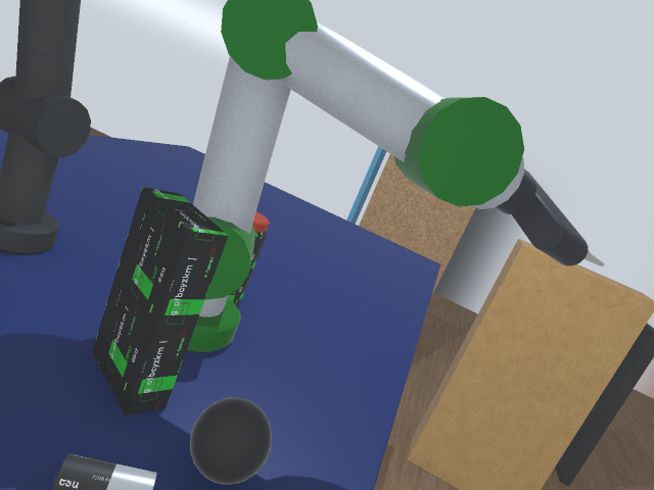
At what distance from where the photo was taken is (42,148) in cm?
55.6

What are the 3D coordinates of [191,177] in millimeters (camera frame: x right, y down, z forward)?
(-401, -201, 1374)

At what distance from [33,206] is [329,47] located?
0.431 meters

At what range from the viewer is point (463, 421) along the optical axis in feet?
6.227

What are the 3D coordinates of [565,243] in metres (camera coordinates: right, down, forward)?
(0.240, -0.002, 0.467)

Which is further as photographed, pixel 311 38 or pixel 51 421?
pixel 311 38

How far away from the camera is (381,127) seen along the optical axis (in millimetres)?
440

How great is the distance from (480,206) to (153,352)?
34.4cm

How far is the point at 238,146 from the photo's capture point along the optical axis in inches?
19.62

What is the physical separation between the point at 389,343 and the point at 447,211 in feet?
5.681

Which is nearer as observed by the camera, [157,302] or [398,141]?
[157,302]

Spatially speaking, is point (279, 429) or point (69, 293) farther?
point (69, 293)

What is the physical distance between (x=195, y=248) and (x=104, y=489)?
179mm

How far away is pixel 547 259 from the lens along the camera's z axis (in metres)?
1.725

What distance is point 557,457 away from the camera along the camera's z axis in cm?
181.1

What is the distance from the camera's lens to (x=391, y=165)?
8.080 feet

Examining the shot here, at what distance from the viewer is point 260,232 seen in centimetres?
65.2

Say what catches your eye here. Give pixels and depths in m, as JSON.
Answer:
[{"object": "ball", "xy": [230, 441], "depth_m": 0.357}, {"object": "box", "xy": [156, 298], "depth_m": 0.391}]
